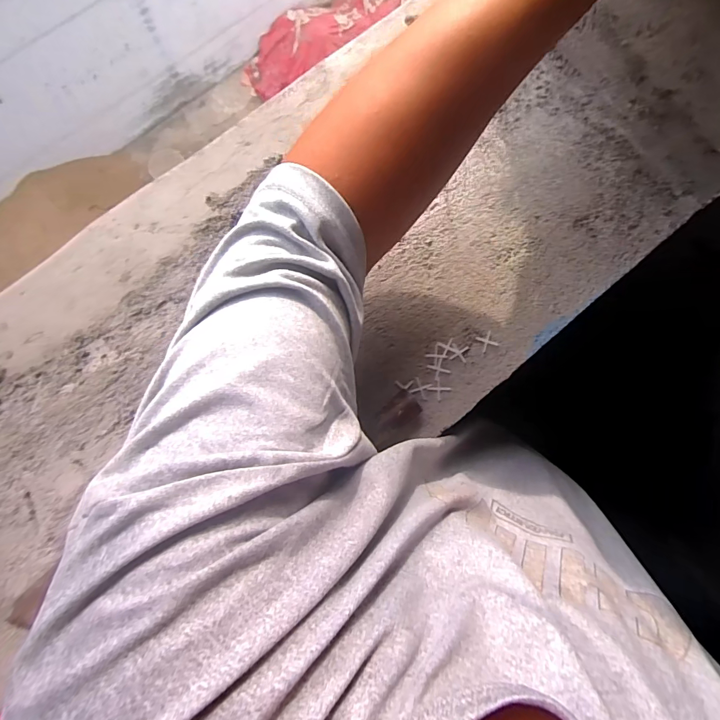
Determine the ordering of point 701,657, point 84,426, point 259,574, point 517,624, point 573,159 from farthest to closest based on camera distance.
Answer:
1. point 573,159
2. point 84,426
3. point 701,657
4. point 517,624
5. point 259,574

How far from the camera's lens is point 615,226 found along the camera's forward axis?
0.404 metres

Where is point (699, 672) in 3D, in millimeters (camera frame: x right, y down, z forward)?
(210, 194, 248)

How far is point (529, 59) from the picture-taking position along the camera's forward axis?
0.804 feet

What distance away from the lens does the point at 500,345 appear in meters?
0.382

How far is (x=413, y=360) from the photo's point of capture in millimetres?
379

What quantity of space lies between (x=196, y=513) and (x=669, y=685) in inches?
11.11

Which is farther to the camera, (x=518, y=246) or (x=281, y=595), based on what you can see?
(x=518, y=246)

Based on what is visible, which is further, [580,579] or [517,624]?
[580,579]

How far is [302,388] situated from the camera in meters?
0.218

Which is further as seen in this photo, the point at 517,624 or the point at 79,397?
the point at 79,397

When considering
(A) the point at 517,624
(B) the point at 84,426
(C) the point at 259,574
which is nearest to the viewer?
(C) the point at 259,574

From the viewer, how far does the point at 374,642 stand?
6.82 inches

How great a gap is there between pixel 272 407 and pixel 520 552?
0.825ft

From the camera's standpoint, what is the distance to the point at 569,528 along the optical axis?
0.372m

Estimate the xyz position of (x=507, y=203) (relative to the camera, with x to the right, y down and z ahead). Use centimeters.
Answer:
(14.9, -15.8, 40.4)

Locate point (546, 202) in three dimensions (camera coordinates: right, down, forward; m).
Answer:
(0.189, -0.159, 0.406)

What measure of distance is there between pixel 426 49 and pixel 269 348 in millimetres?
194

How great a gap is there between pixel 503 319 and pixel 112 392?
0.377 meters

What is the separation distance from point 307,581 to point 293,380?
9.6cm

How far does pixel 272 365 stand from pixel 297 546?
3.51 inches

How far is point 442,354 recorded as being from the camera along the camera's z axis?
1.242 feet

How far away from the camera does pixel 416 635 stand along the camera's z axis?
19.1 centimetres
